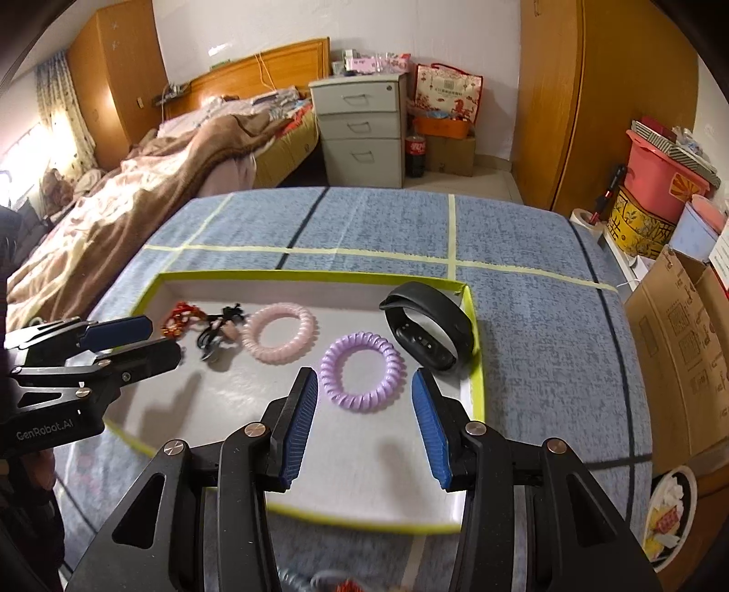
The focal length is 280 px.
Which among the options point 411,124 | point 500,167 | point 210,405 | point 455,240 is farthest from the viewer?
point 500,167

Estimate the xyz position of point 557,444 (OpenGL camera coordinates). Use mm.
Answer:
(59, -42, -62)

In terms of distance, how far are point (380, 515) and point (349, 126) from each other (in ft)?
4.376

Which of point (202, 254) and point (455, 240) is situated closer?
point (455, 240)

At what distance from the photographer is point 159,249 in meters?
0.306

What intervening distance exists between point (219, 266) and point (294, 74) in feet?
5.216

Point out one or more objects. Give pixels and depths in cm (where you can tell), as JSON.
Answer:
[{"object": "red cord bracelet", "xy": [181, 314]}, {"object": "pink bead", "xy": [231, 332], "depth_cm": 19.6}, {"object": "purple coil hair tie", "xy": [362, 371]}, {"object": "pink coil hair tie", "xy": [279, 332]}, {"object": "black wristband", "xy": [425, 325]}, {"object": "bed", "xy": [137, 191], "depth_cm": 60.6}]

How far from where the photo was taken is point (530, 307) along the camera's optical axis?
0.198 metres

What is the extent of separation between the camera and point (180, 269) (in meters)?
0.269

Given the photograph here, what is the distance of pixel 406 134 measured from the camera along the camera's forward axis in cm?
121.2

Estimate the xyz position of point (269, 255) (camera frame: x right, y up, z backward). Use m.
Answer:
(-0.092, 0.050, -0.265)

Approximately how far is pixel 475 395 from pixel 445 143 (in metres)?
1.472

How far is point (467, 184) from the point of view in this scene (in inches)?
51.60

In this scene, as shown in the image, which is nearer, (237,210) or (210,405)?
(210,405)

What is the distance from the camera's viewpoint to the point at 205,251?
11.24 inches

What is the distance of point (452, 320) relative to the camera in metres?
0.137

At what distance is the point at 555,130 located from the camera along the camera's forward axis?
65.3 cm

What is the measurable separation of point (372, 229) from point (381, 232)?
0.011 metres
